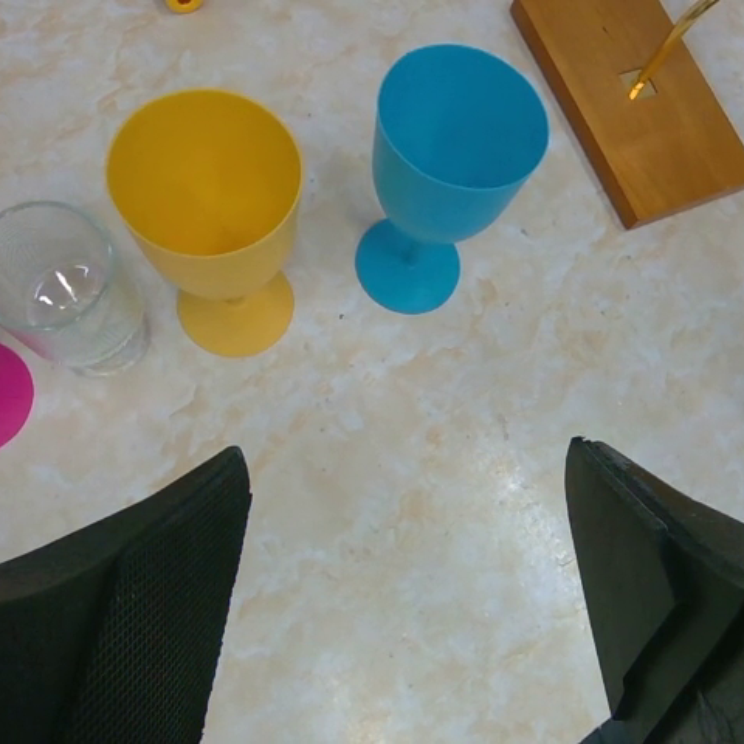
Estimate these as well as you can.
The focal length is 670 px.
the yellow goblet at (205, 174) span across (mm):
79
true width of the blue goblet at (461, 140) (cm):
7.2
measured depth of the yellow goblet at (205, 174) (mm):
340
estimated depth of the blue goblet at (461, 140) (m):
0.383
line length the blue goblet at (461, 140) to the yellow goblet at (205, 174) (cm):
14.3
